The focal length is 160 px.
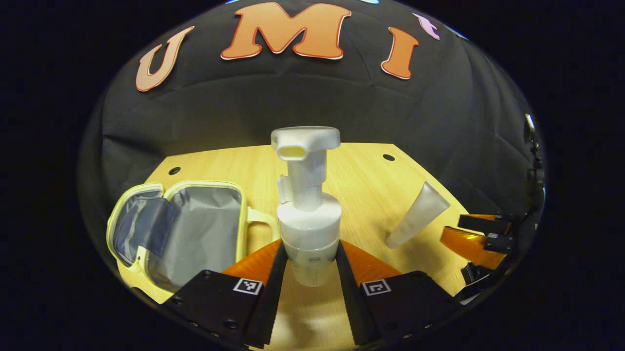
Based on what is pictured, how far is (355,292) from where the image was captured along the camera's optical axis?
64 mm

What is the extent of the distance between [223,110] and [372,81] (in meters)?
0.529

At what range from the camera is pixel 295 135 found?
7.7 cm

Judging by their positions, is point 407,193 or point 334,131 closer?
point 334,131

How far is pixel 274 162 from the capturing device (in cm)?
51.8

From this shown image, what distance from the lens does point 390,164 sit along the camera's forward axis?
57.8 cm

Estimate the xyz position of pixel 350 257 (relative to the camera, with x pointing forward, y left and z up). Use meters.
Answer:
(0.109, -0.032, -0.072)

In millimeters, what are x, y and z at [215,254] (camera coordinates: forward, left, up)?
(241, 196, -174)

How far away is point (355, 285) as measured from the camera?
0.236 ft

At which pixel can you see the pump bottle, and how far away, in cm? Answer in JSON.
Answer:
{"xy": [307, 214], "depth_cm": 10.3}

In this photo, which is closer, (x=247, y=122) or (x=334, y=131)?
(x=334, y=131)

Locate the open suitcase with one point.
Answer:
(180,229)

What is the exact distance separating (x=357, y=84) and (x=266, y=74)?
30.5cm

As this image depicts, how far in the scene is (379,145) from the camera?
2.367 ft

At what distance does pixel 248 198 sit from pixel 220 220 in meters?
0.101

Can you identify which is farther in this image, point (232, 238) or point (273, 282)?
point (232, 238)

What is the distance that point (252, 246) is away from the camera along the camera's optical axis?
261 millimetres

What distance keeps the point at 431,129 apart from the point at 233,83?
95.0 centimetres

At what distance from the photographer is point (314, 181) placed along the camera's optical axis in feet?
0.307
